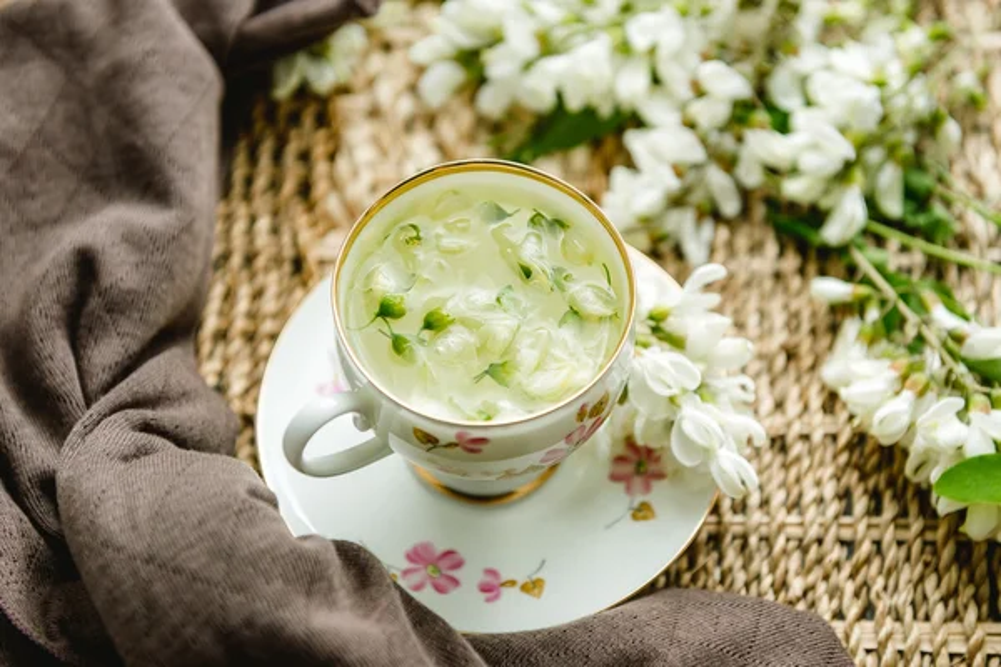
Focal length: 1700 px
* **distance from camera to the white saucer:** 529 millimeters
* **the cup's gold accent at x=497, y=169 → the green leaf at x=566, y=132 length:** 110 millimeters
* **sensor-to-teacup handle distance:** 478 millimeters
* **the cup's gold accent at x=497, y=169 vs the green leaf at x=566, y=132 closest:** the cup's gold accent
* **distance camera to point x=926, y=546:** 547 millimeters
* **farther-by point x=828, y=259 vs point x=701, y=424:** 83 millimeters
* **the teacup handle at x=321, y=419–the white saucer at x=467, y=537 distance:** 76 millimeters
